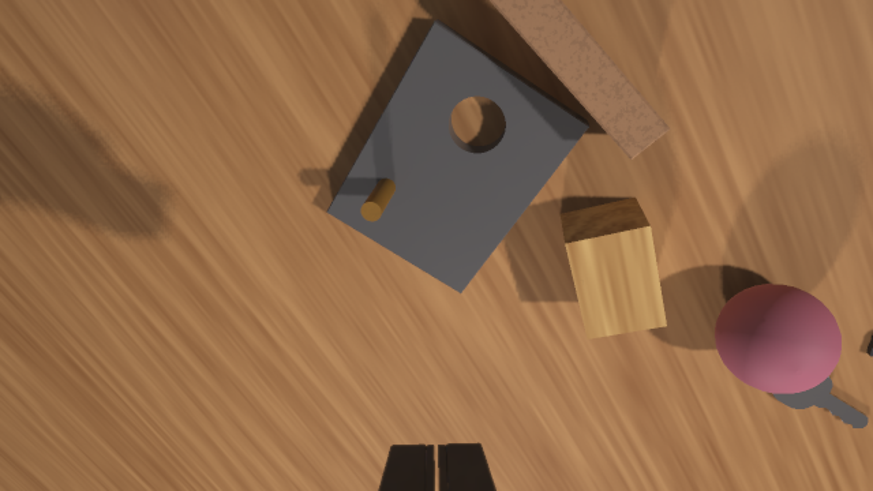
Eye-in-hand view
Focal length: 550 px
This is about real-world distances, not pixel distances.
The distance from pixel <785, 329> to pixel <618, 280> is 2.4 in.
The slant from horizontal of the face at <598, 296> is 0°.
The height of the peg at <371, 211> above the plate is 1.0 in.
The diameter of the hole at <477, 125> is 0.9 in.
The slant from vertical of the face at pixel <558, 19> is 90°.
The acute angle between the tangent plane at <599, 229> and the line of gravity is 1°.
